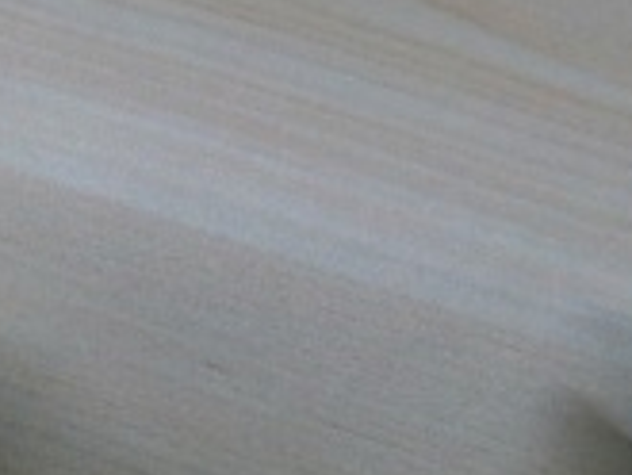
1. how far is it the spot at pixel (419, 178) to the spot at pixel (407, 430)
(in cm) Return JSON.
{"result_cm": 4}
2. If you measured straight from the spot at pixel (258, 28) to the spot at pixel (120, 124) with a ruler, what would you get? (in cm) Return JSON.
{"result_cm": 3}
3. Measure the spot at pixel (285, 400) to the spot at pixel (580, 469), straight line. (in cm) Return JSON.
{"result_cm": 4}
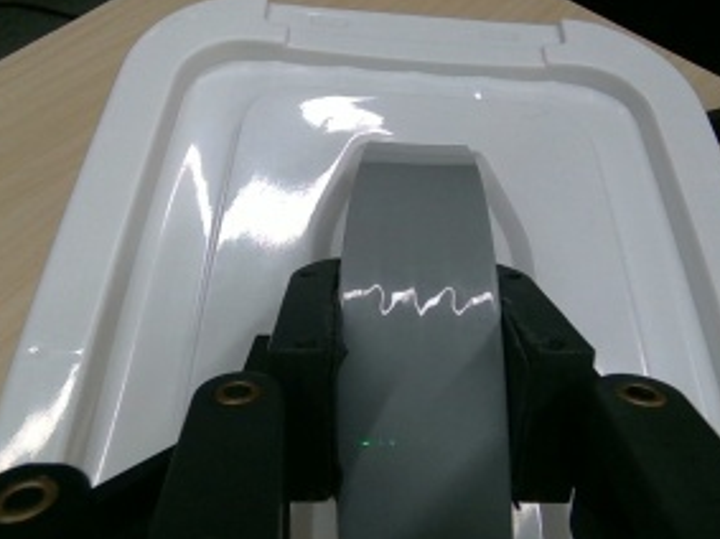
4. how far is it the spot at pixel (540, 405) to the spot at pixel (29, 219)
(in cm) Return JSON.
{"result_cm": 33}
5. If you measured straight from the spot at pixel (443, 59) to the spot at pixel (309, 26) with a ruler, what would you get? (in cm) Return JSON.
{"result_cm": 4}
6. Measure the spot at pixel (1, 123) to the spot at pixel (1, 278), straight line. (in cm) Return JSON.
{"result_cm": 12}
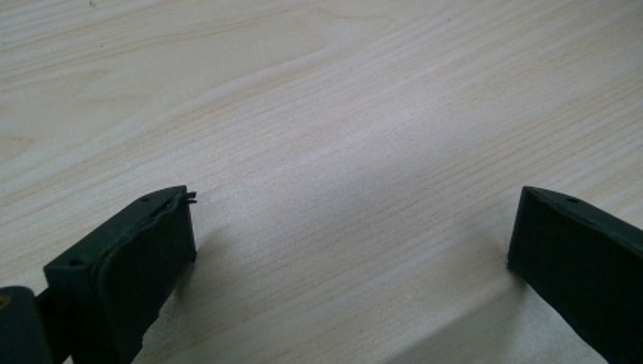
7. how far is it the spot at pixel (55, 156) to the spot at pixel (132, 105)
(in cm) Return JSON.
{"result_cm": 3}
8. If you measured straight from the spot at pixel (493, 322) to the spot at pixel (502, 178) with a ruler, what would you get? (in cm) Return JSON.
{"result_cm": 5}
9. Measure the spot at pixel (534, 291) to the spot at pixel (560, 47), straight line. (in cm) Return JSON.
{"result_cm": 11}
